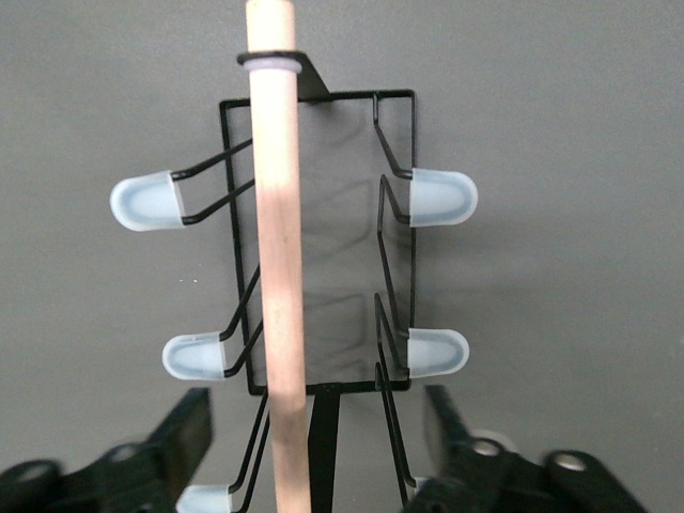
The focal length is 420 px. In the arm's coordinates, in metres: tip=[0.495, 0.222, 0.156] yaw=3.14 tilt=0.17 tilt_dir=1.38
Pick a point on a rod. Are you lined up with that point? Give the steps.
Rod: pixel (277, 214)
Where the gripper would land: (319, 417)
Offset right in the picture: about -0.008 m
Offset up in the picture: about 0.084 m
Picture right, in the arm's axes = (cos(yaw), sin(yaw)) = (cos(3.14), sin(3.14)) = (-1.000, 0.002)
Picture up, in the arm's axes = (-sin(yaw), cos(yaw)) = (-0.002, -1.000)
Move = offset right * picture right + offset up * picture up = -0.008 * (-1.000, 0.002) + 0.084 * (-0.002, -1.000) = (0.008, -0.084) m
Target = tip + move = (0.495, 0.222) + (0.008, -0.084) = (0.503, 0.138) m
Length of the move = sqrt(0.008^2 + (-0.084)^2) = 0.084 m
Lined up (within 0.02 m)? 0.084 >= 0.02, so no
